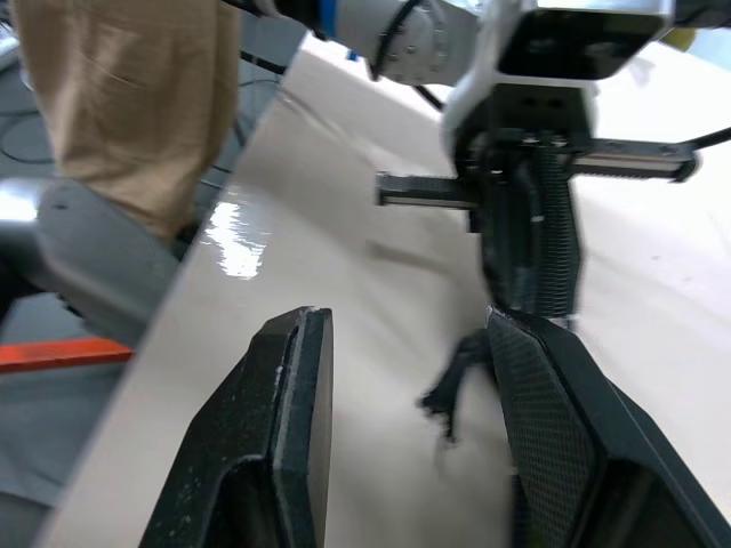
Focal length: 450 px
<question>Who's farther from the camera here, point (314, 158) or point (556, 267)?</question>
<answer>point (314, 158)</answer>
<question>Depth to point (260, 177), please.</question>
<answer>0.265 metres</answer>
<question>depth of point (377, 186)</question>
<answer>0.199 metres</answer>
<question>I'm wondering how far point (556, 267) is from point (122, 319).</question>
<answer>0.412 metres</answer>
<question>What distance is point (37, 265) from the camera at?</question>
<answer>0.331 metres</answer>
